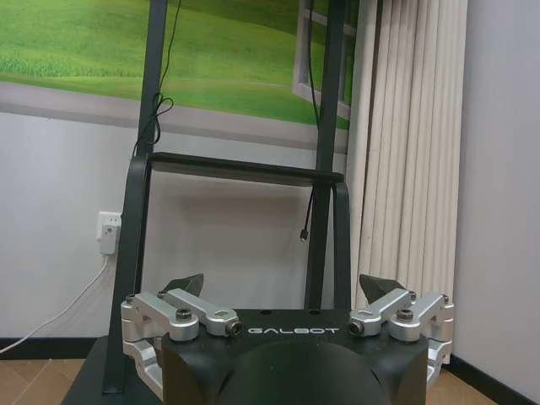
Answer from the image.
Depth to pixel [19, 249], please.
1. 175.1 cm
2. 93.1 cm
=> 2
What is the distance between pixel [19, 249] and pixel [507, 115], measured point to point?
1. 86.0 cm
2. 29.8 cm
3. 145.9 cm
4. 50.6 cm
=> 3
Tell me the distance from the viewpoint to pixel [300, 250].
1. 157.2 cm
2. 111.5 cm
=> 2
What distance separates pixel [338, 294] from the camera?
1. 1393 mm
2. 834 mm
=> 2
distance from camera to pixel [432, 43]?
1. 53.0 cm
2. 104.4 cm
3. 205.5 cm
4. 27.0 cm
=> 2
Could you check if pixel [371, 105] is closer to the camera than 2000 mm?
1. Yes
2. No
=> 1
